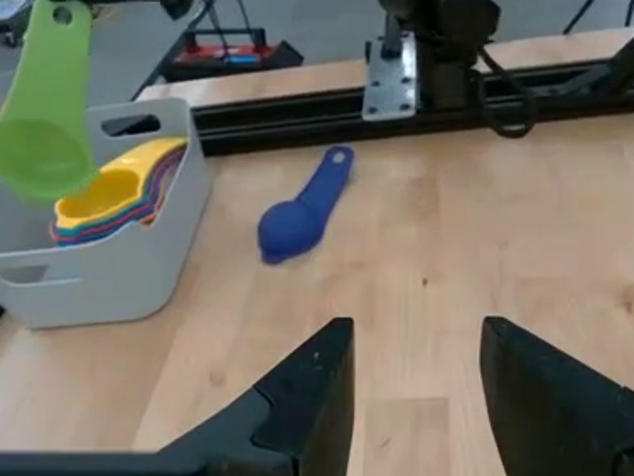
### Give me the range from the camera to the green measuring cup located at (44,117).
about 34.4 centimetres

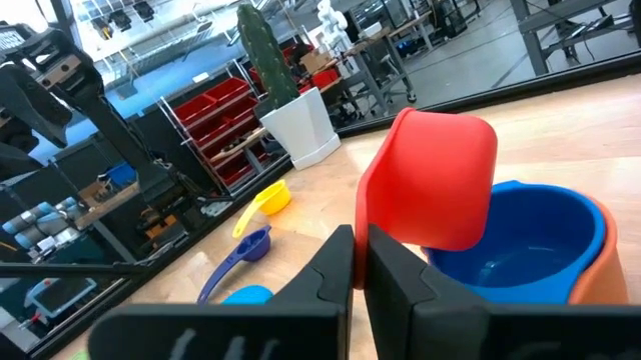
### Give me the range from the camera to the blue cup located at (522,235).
about 18.4 centimetres

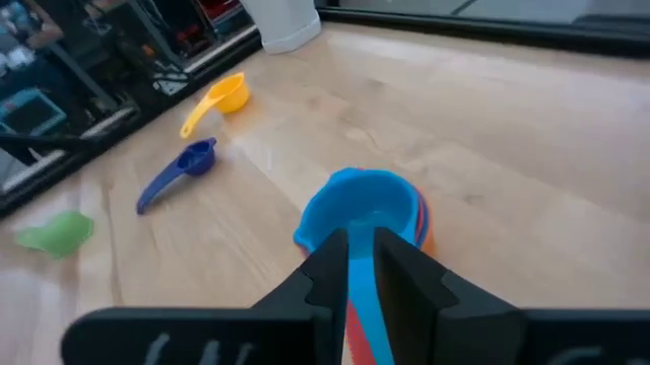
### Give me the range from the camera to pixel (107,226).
about 42.2 centimetres

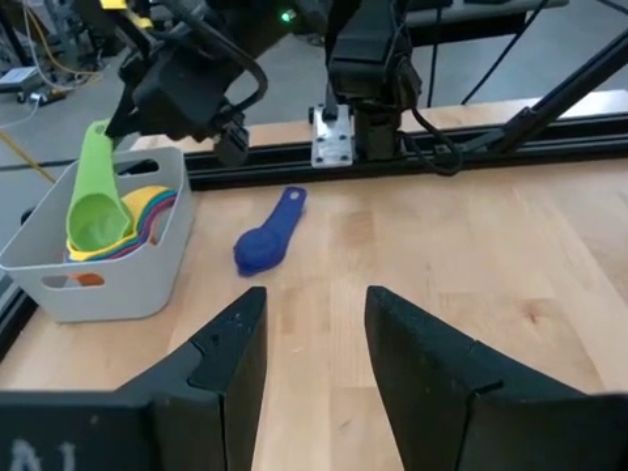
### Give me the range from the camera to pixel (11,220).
about 214.4 centimetres

